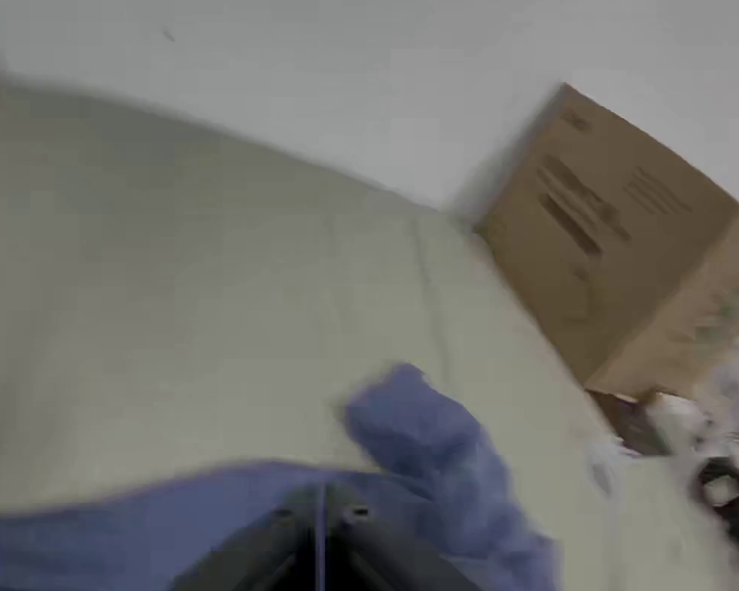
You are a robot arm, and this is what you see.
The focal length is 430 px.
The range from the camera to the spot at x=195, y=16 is 711 mm.
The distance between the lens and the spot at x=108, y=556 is 223 mm.
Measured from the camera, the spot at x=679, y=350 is 812 mm away.
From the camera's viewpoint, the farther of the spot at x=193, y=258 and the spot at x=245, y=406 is the spot at x=193, y=258.
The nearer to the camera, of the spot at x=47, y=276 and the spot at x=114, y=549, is the spot at x=114, y=549.
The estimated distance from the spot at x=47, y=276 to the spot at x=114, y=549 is 306 mm.
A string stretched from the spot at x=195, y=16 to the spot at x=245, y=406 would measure 789 mm.
